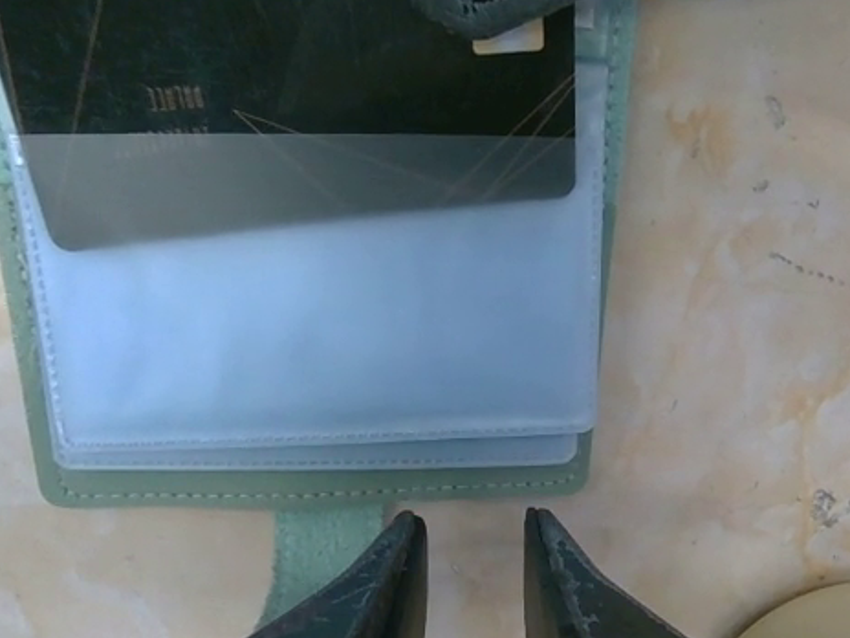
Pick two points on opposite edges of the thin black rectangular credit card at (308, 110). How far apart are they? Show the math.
True size ≈ 8.5 cm
Endpoints: (13, 110), (574, 110)
Size in pixels = 574 - 13 = 561 px
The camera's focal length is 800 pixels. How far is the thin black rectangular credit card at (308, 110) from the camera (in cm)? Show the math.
Depth = focal length * true size / size in pixels = 800 * 8.5 / 561 = 12.1 cm
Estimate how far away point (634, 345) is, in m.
0.156
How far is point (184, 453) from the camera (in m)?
0.140
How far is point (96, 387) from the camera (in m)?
0.132
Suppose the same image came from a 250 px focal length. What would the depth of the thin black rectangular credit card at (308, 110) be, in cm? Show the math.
Depth = focal length * true size / size in pixels = 250 * 8.5 / 561 = 3.8 cm
